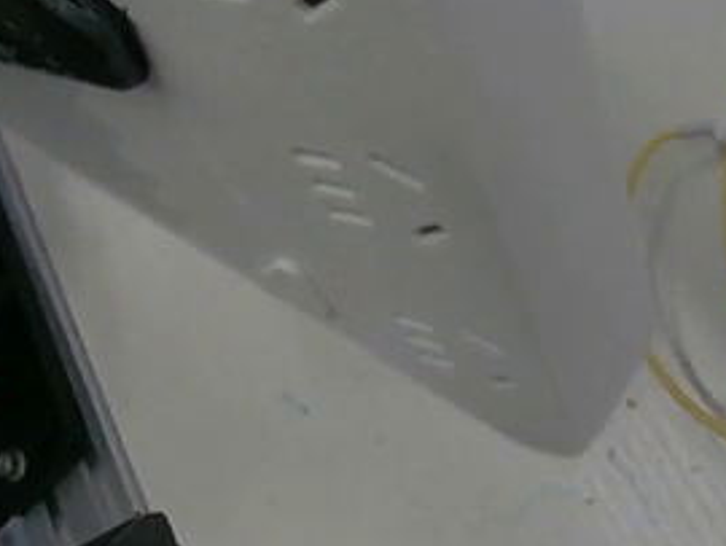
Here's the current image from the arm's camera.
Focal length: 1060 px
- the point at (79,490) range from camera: 45 centimetres
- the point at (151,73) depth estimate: 16 centimetres
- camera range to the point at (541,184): 15 centimetres
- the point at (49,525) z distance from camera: 45 centimetres
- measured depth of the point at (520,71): 13 centimetres
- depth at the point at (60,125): 19 centimetres
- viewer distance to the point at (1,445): 47 centimetres
